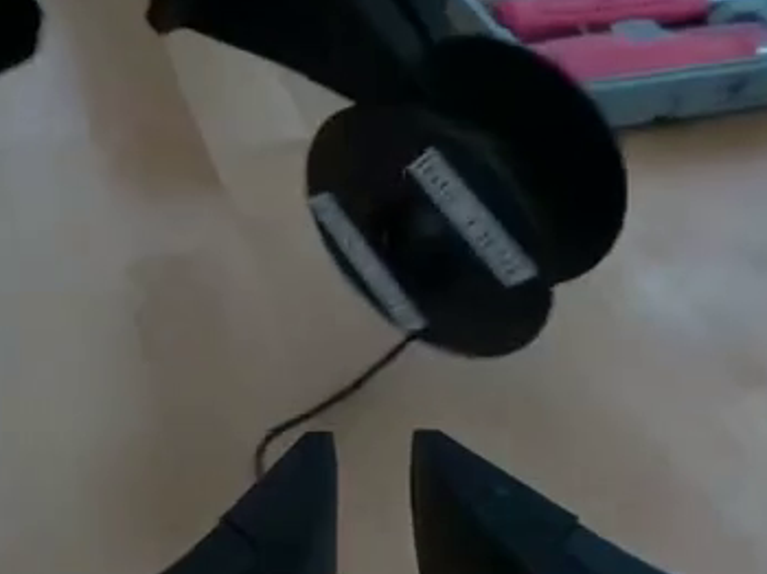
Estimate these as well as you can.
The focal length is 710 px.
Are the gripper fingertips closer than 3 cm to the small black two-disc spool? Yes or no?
No.

